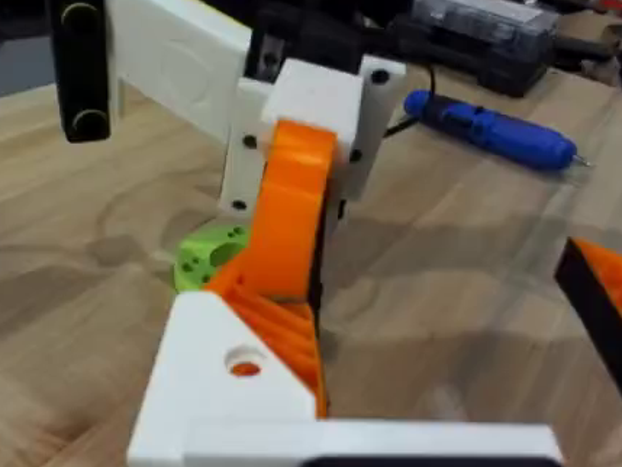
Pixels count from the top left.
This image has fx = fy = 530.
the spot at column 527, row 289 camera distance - 439 mm
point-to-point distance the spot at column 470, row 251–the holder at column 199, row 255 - 239 mm
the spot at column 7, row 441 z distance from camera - 284 mm
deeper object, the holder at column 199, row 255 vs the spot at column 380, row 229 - The spot at column 380, row 229
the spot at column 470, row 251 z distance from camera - 471 mm
